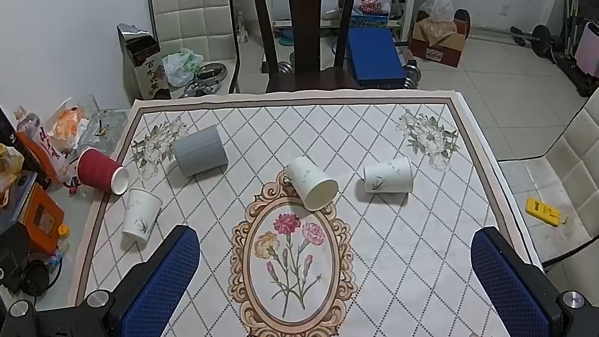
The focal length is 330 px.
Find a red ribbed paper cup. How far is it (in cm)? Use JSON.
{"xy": [99, 171], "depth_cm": 54.9}
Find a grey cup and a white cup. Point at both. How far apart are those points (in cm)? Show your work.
Grey cup: at (199, 151), depth ≈ 59.8 cm
White cup: at (317, 190), depth ≈ 56.5 cm
Gap across the image ≈ 24.1 cm
Depth gap = 59.8 - 56.5 = 3.3 cm
Total distance = √(gap across the image² + depth gap²) = √(24.1² + 3.3²) = 24.3 cm
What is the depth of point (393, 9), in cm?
229.2
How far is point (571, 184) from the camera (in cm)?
94.8
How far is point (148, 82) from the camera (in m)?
1.132
